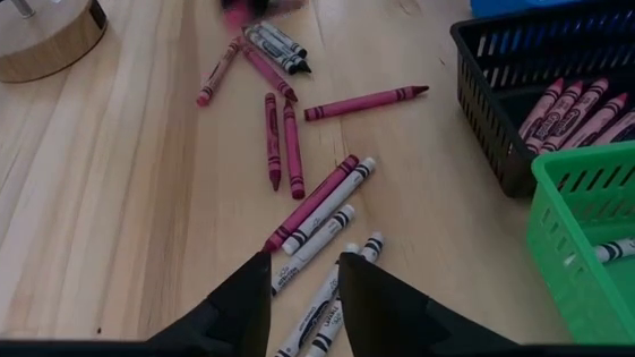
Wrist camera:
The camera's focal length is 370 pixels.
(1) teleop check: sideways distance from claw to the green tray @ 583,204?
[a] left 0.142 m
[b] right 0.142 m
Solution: [b] right 0.142 m
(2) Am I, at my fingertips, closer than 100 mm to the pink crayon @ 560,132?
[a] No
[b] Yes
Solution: [a] No
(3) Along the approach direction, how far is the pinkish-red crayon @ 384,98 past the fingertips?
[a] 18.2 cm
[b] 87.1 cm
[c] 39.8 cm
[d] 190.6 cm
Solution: [a] 18.2 cm
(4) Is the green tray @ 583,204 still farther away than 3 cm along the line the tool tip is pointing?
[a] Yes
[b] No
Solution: [a] Yes
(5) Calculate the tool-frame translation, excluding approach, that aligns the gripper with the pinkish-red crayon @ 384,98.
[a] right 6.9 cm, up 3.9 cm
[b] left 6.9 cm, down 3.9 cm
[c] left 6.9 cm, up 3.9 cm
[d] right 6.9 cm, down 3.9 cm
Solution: [a] right 6.9 cm, up 3.9 cm
